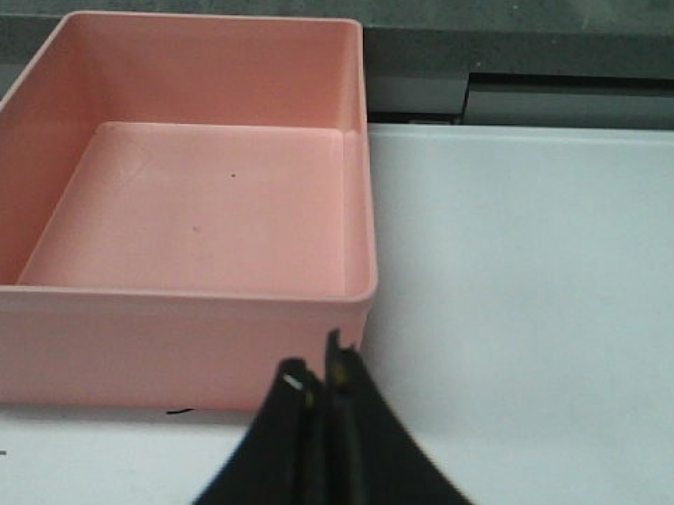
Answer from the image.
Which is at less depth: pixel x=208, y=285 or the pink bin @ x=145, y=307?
The pink bin @ x=145, y=307
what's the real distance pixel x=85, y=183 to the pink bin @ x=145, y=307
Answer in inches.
9.9in
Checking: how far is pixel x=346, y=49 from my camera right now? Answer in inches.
21.8in
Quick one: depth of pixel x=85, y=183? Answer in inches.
21.0in
